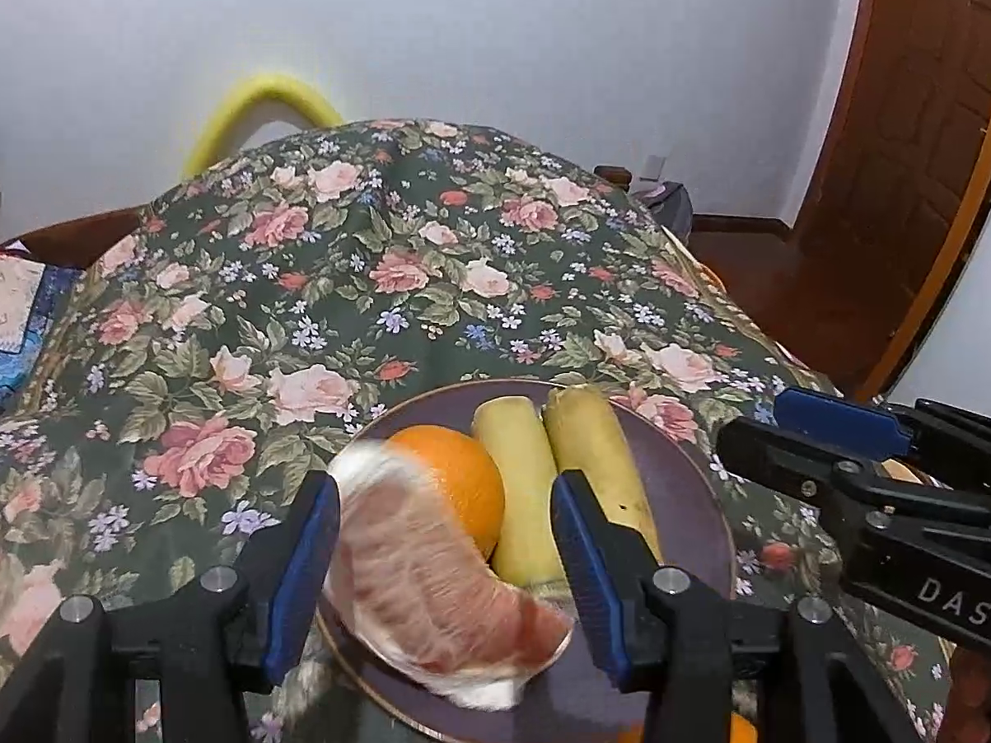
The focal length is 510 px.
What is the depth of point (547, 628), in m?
0.157
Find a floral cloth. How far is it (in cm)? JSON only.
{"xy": [324, 278], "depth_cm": 37.0}
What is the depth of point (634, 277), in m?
0.431
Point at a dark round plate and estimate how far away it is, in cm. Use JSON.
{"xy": [567, 713], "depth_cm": 15.4}
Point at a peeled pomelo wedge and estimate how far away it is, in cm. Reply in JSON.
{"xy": [412, 586], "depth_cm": 14.7}
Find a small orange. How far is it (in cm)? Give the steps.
Location: (467, 475)
Edges: (421, 425), (501, 524)
Apparent size = √((501 - 421)² + (524 - 425)²) = 127 px
Actual size ≈ 4.9 cm
Depth = focal length × actual size / apparent size = 510 × 4.9 / 127 = 19.7 cm
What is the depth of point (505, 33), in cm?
120.1
